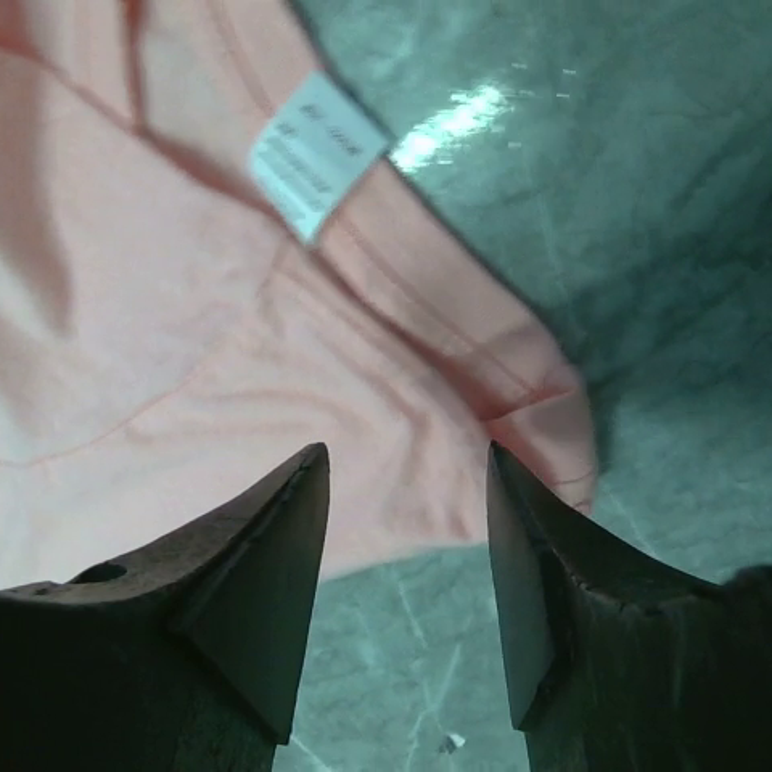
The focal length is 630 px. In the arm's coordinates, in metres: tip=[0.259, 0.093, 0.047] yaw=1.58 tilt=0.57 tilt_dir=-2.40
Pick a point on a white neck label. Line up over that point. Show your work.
White neck label: at (316, 156)
Spot straight below the gripper: (446, 411)
Offset right in the picture ≈ -0.036 m
Offset up in the picture ≈ 0.064 m
Picture right, in the arm's axes = (cos(yaw), sin(yaw)) = (cos(1.58), sin(1.58)) = (-0.009, 1.000)
Picture up, in the arm's axes = (-sin(yaw), cos(yaw)) = (-1.000, -0.009)
Move = offset right * picture right + offset up * picture up = -0.036 * (-0.009, 1.000) + 0.064 * (-1.000, -0.009) = (-0.064, -0.037) m
New position = tip + move = (0.259, 0.093) + (-0.064, -0.037) = (0.195, 0.056) m
Length of the move = sqrt((-0.064)^2 + (-0.037)^2) = 0.074 m
Lined up before moving (within 0.02 m)? 0.074 >= 0.02, so no
